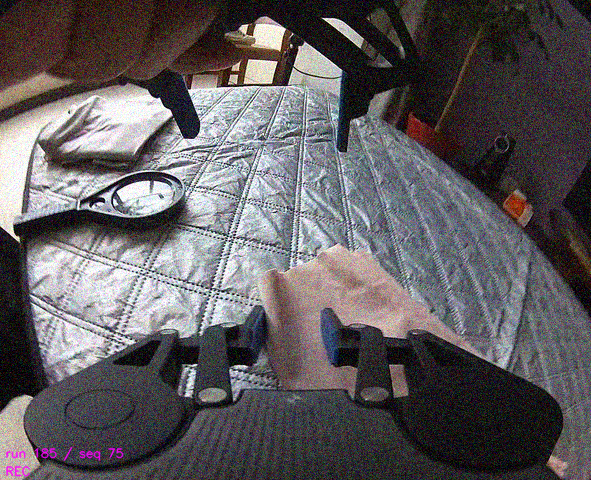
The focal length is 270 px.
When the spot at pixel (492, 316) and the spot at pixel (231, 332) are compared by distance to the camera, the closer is the spot at pixel (231, 332).
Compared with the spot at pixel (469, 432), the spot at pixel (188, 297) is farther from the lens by 11.1 centimetres.
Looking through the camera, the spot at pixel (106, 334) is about 11.6 centimetres away.
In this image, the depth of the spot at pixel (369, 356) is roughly 7.3 centimetres.
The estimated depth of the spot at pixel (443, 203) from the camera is 31.2 centimetres.
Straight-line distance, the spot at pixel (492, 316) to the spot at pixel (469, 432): 21.7 centimetres.
